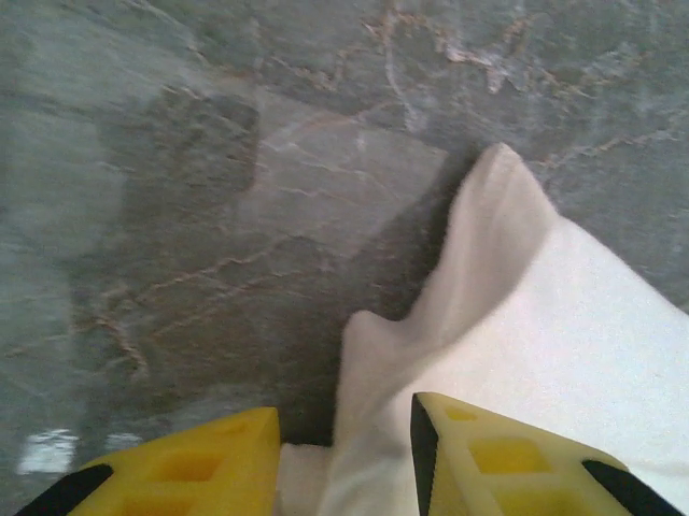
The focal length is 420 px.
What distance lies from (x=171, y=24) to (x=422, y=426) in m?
0.092

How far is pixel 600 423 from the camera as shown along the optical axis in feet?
0.493

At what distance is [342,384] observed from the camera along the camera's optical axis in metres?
0.114

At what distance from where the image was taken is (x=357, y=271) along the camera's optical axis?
0.353ft

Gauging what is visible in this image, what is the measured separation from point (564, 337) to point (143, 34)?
136mm

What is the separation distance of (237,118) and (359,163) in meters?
0.030

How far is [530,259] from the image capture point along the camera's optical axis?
0.115m

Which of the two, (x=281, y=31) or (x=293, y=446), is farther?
(x=293, y=446)

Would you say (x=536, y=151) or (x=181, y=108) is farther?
(x=536, y=151)

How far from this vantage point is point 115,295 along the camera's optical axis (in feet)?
0.297

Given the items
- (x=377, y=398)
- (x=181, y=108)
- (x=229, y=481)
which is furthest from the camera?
(x=377, y=398)

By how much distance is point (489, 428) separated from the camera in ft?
0.235

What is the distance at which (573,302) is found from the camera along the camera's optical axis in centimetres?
12.8

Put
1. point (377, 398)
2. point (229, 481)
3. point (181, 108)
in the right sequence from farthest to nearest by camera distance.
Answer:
1. point (377, 398)
2. point (181, 108)
3. point (229, 481)

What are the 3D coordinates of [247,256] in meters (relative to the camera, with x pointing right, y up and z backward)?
(-0.021, 0.001, -0.098)

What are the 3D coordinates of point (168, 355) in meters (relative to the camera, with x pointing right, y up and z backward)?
(-0.039, -0.022, -0.097)

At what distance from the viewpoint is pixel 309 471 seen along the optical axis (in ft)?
0.361

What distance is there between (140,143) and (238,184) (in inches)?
0.82

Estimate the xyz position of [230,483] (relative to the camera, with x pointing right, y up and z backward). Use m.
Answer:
(-0.015, -0.032, -0.060)

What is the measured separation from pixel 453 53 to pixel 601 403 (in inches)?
5.04

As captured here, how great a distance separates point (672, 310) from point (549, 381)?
5.8 cm

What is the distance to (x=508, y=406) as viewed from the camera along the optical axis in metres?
0.128

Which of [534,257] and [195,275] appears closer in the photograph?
[195,275]
